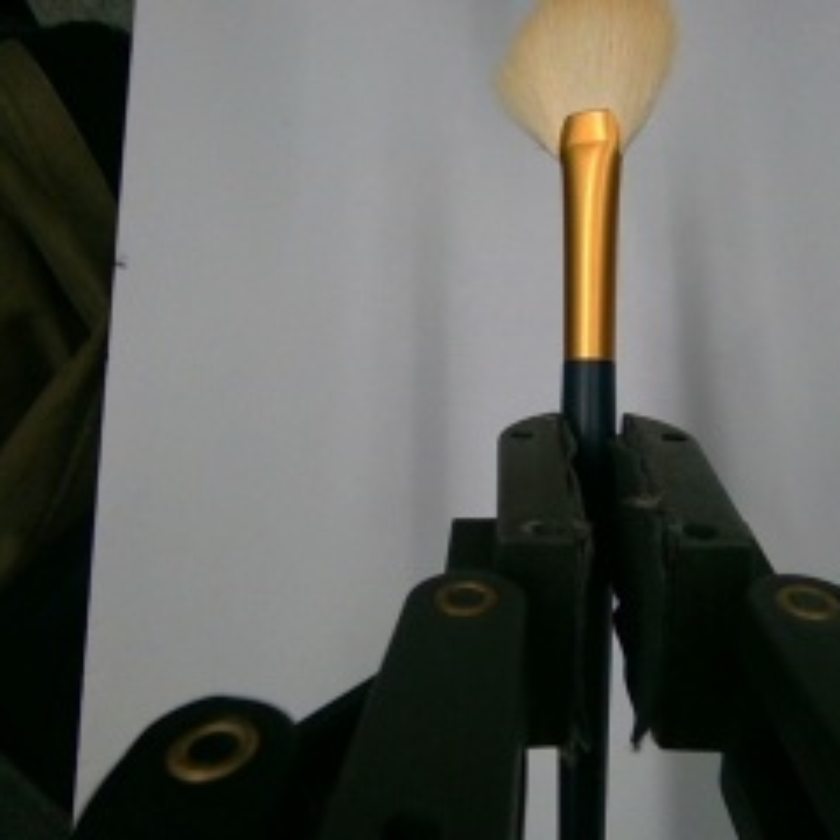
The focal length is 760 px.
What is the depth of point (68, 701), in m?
0.263
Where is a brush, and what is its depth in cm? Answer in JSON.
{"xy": [582, 71], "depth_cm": 8.7}
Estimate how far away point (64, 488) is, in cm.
26.2
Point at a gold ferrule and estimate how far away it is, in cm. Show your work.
Pixel: (589, 131)
Endpoints: (591, 113), (591, 358)
Span in pixels = 358 - 113 = 245 px
Actual span ~ 2.8 cm
Distance from the camera = focal length * actual span / span in pixels = 760 * 2.8 / 245 = 8.7 cm
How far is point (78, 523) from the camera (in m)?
0.268
